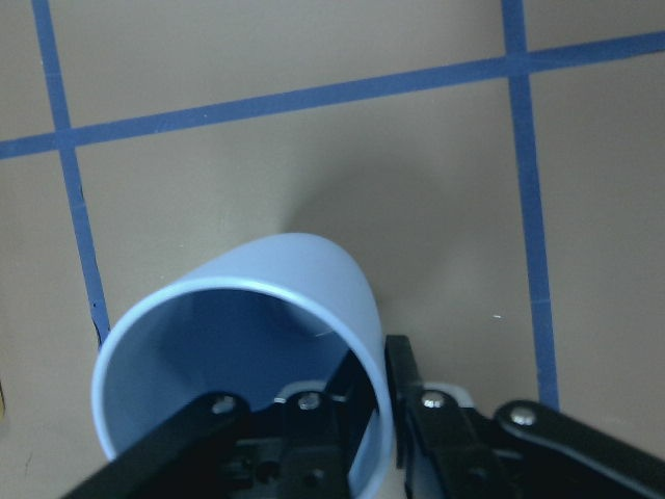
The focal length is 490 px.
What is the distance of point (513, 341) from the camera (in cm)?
25.0

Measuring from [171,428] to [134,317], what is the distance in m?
0.053

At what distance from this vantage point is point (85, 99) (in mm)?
258

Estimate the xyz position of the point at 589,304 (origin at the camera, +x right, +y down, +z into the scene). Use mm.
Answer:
(125, 28, 243)

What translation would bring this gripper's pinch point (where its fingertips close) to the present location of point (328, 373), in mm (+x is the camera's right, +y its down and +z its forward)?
(-17, 20, 67)

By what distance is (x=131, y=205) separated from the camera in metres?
0.264

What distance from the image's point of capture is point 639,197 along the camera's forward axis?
0.233 m

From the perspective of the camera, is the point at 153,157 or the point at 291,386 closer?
the point at 291,386

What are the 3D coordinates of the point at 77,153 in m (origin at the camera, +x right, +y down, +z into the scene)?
(-0.143, -0.051, 0.263)

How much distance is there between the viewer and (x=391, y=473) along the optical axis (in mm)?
271

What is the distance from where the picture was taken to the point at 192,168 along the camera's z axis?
10.11 inches

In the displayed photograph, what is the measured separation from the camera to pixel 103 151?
0.857ft

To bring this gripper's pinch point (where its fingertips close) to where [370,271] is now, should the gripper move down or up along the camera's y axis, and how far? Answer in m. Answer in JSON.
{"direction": "up", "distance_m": 0.026}

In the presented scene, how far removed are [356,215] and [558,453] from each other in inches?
6.68

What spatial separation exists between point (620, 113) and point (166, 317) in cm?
22.0

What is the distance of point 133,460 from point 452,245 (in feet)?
0.612

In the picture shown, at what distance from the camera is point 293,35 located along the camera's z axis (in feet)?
0.789

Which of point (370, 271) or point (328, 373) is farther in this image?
point (370, 271)

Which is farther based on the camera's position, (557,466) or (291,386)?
(291,386)

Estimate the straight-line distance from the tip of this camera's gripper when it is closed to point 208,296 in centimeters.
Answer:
8.2

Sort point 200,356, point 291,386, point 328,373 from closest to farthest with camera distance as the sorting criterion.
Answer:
point 291,386
point 200,356
point 328,373

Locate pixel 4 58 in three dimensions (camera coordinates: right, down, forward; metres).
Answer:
(-0.182, -0.102, 0.260)

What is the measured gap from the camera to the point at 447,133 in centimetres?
23.9

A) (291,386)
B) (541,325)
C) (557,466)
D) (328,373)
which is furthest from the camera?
(541,325)

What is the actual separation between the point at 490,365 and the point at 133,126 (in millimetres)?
227

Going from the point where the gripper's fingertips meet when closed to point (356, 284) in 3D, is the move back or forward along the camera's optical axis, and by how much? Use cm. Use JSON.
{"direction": "forward", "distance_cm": 5.3}

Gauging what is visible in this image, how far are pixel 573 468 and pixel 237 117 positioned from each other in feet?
0.707
